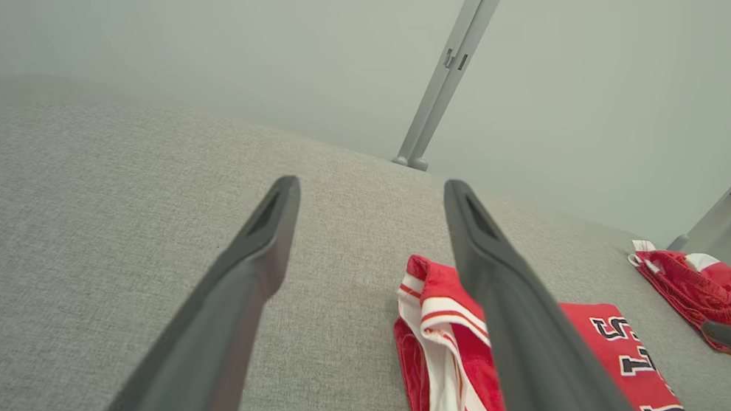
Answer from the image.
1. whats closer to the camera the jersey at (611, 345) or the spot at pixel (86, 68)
jersey at (611, 345)
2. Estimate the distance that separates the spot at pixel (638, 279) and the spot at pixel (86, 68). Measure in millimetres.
943
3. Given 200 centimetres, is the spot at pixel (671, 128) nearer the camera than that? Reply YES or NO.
YES.
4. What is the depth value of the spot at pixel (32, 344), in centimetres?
17.7
